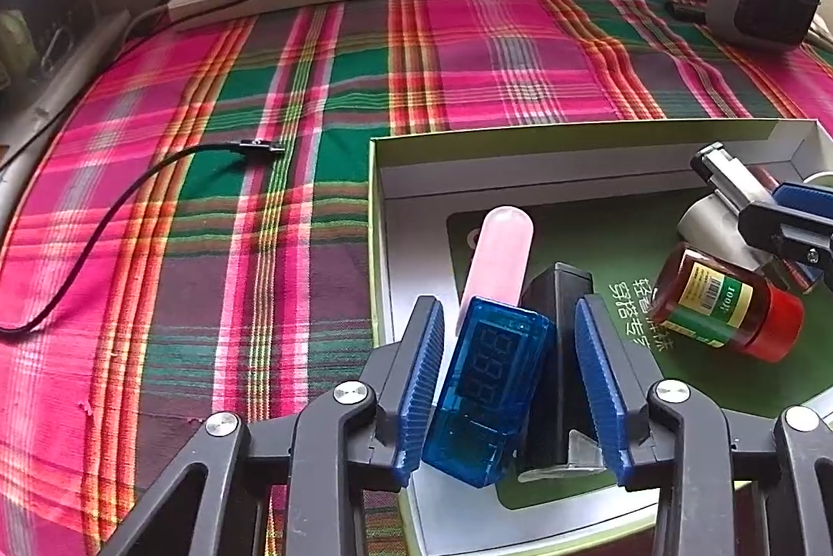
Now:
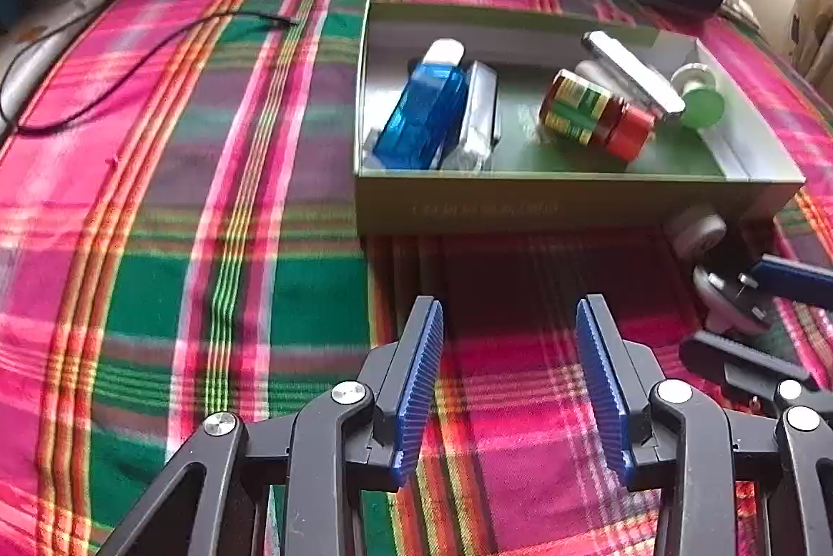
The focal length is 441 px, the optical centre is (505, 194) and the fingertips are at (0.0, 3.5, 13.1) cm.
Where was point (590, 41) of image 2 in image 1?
[705, 164]
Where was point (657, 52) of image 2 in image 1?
[771, 144]
